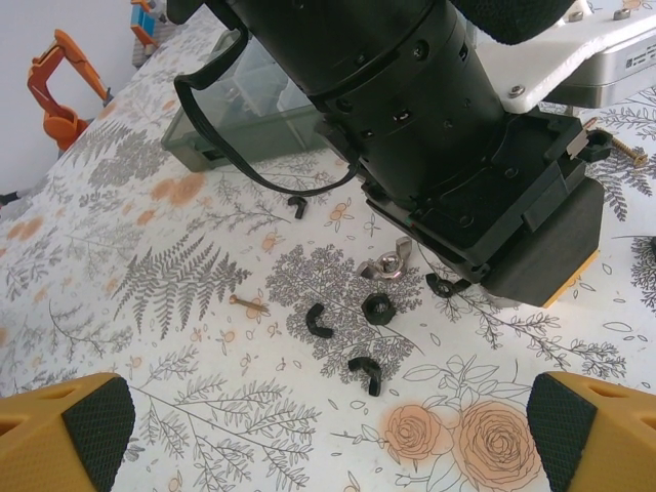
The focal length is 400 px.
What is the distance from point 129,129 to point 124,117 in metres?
0.053

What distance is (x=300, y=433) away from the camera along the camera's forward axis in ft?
0.763

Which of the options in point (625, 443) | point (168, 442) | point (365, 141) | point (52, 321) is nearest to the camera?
point (625, 443)

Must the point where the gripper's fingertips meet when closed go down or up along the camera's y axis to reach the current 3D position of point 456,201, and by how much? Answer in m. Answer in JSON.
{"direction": "up", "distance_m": 0.050}

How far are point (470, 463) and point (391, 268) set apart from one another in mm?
121

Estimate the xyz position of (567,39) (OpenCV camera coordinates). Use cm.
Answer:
(9.1, -7.8, 15.2)

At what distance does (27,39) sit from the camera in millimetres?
649

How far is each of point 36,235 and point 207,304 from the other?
14.27 inches

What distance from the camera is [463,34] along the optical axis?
0.128 m

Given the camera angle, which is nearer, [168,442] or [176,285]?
[168,442]

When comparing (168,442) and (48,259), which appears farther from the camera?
(48,259)

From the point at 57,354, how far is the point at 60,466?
1.207 ft

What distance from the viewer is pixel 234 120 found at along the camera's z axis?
44.1 centimetres

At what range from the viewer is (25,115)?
667mm

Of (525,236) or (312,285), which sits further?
(312,285)

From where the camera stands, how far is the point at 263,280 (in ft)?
1.018

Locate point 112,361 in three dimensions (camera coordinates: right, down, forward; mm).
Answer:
(-181, 97, 334)

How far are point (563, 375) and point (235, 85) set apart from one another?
38.9 cm

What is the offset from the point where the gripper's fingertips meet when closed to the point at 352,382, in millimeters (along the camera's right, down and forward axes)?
(13, 46, 142)

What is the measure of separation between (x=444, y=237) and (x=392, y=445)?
0.126m

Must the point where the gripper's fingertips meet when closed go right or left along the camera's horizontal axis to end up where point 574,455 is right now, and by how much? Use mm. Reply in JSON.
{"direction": "right", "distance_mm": 47}

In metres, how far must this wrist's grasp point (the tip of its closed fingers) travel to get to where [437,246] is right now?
0.084

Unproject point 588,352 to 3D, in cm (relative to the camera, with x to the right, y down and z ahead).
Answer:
(12.5, 5.2, 19.3)

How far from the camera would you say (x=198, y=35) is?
68.6 centimetres

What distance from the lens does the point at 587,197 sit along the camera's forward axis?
6.05 inches

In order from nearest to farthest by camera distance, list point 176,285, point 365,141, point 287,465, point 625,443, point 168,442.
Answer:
point 625,443 → point 365,141 → point 287,465 → point 168,442 → point 176,285

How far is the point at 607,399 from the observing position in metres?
0.075
